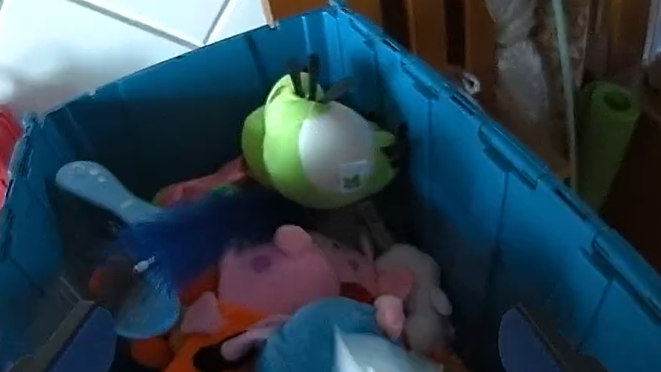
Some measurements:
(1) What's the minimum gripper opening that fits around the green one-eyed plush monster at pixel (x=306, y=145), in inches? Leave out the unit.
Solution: 4.9
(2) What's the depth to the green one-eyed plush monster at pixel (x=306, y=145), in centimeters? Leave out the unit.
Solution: 39.7
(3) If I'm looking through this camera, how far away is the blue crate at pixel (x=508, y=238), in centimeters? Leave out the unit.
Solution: 31.1
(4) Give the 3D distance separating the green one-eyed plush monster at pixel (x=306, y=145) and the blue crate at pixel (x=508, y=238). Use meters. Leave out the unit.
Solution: 0.182
